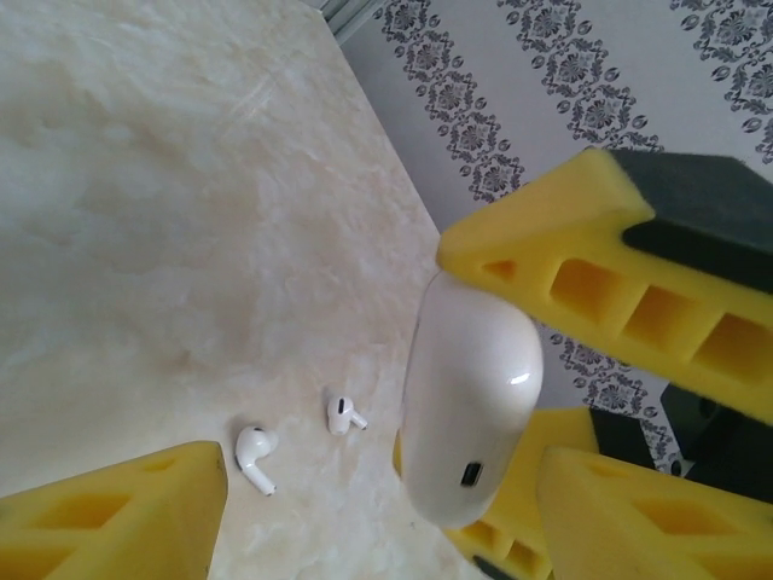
Would you be wrong to say the white earbud at <256, 441> is in neither the centre nor the left of the picture?
yes

Moving the white earbud at <256, 441> which way, right or left, would make it more off-centre in the picture?
left

